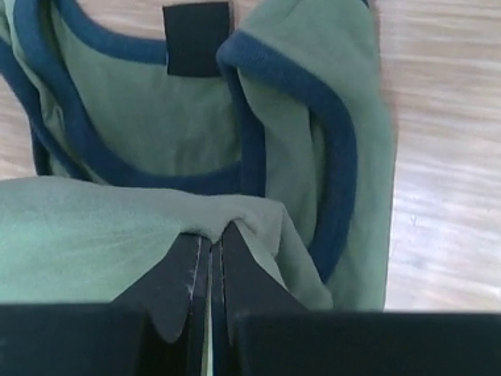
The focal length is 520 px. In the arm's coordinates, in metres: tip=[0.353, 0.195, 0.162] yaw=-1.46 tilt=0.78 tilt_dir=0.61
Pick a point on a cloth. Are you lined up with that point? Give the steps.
Cloth: at (290, 129)
Spot straight below the gripper: (326, 151)
Offset right in the picture ≈ -0.017 m
Offset up in the picture ≈ 0.011 m
Picture right, in the arm's axes = (cos(yaw), sin(yaw)) = (cos(-1.46), sin(-1.46)) = (0.111, -0.994)
Picture up, in the arm's axes = (-sin(yaw), cos(yaw)) = (0.994, 0.111)
Move = offset right × picture right + offset up × picture up = -0.017 × (0.111, -0.994) + 0.011 × (0.994, 0.111) = (0.009, 0.018) m
Goal = tip + move = (0.353, 0.195) + (0.009, 0.018) = (0.362, 0.213) m
Length of the move = √(0.009² + 0.018²) = 0.02012 m
Lined up (within 0.02 m)? 0.02012 ≥ 0.02, so no
